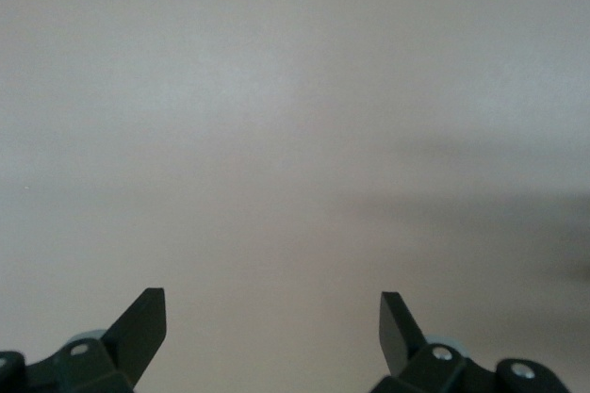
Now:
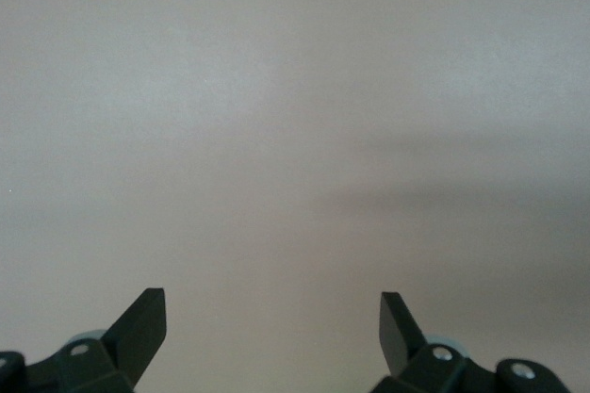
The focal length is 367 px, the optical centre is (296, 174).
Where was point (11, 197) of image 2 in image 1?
[25, 194]
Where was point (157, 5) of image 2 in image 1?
[179, 13]
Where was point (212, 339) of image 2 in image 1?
[209, 356]
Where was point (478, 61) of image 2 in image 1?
[513, 91]
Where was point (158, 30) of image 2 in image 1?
[178, 39]
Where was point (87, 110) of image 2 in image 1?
[103, 115]
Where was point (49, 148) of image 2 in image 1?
[64, 149]
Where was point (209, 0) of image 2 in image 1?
[232, 11]
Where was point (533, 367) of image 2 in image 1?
on the gripper
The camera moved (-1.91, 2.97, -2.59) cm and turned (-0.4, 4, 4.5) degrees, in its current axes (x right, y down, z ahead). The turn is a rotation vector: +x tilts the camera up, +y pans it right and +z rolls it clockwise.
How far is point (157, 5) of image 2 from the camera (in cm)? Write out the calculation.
In image 1: (179, 13)
Lens distortion: small
Without the rotation = (179, 13) rotated by (0.4, -4, -4.5) degrees = (137, 17)
Shift in x = 137 - 157 = -20 px
Pixels from centre = 137 - 296 = -159 px
Depth = (focal length · move right - pixels from centre · move ahead) / shift = (367 · (-1.91) - (-159) · (-2.59)) / (-20) = (-700.97 - 411.81) / (-20) = -1112.78 / (-20) = 55.6 cm
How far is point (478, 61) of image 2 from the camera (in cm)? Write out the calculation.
In image 1: (513, 91)
Lens distortion: small
Without the rotation = (513, 91) rotated by (0.4, -4, -4.5) degrees = (473, 76)
Shift in y = 76 - 61 = 15 px
Pixels from centre = 76 - 174 = -98 px
Depth = (focal length · move down - pixels from centre · move ahead) / shift = (367 · 2.97 - (-98) · (-2.59)) / 15 = (1089.99 - 253.82) / 15 = 836.17 / 15 = 55.7 cm
